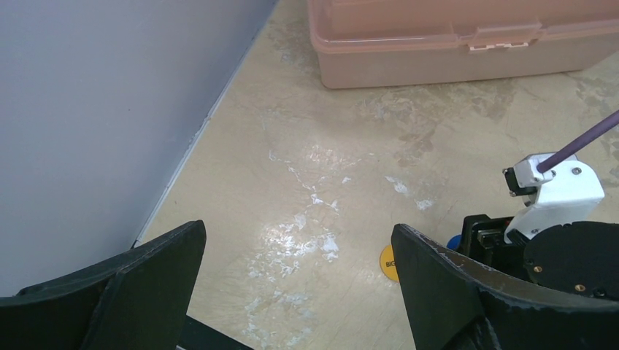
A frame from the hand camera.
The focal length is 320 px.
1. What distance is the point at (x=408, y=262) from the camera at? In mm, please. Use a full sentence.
Measured from the camera, the point at (x=408, y=262) is 123 mm away.
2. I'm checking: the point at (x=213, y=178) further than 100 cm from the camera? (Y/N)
N
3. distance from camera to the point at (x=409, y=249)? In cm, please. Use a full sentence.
The distance from the camera to the point at (x=409, y=249) is 12.2 cm.
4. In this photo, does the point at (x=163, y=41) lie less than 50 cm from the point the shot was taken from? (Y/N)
Y
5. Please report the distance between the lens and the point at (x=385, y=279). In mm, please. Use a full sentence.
Relative to the camera, the point at (x=385, y=279) sits at a depth of 393 mm.
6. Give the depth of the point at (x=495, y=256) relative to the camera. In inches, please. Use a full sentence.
The point at (x=495, y=256) has a depth from the camera of 10.7 in.
